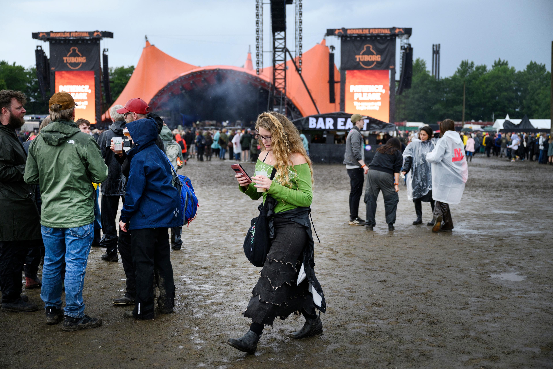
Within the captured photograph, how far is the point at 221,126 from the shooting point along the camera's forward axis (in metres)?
45.6

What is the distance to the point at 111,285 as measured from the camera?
4.87m

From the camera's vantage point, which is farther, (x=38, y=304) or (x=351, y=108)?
(x=351, y=108)

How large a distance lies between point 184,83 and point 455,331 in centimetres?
3362

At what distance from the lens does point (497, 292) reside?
4633 mm

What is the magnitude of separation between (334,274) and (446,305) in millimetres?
1326

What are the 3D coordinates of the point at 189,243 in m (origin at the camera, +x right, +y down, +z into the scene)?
(-1.20, 0.80, 6.77)

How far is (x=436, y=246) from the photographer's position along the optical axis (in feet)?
21.9

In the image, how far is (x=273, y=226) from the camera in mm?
3352

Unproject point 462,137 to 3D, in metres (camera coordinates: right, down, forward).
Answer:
(10.89, -2.75, 28.97)

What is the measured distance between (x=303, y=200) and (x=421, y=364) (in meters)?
1.29

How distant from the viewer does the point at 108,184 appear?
5445mm

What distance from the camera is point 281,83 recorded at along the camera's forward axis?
98.9 feet

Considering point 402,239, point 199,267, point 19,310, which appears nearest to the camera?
point 19,310

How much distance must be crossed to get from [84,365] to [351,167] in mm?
5684

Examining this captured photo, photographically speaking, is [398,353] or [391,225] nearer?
[398,353]

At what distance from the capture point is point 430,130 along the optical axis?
817 cm

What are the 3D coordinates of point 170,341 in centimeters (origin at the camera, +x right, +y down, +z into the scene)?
(-76, 112, 353)

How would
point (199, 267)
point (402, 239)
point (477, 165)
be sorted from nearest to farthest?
1. point (199, 267)
2. point (402, 239)
3. point (477, 165)

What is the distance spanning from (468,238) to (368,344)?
14.0ft

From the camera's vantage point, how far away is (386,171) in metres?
7.56

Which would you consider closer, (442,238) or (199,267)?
(199,267)

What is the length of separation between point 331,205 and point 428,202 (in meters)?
2.59
